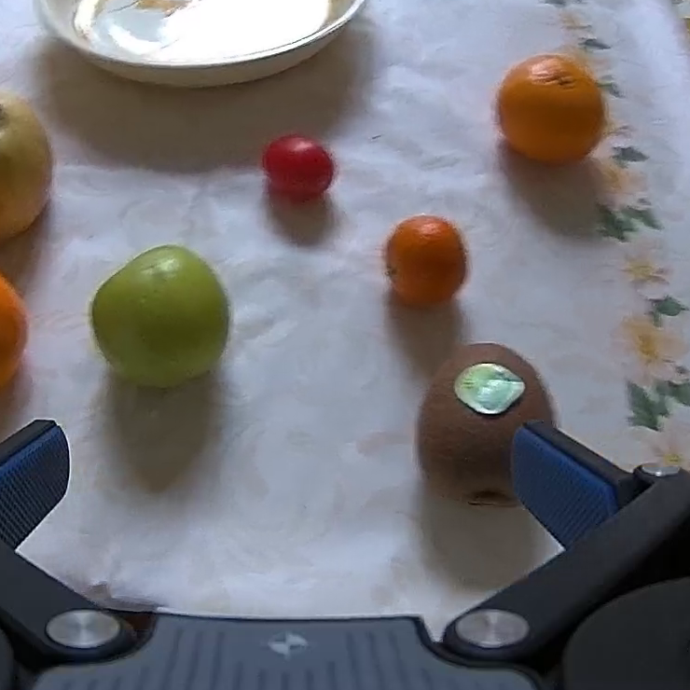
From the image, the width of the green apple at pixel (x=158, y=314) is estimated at 5.0 cm.
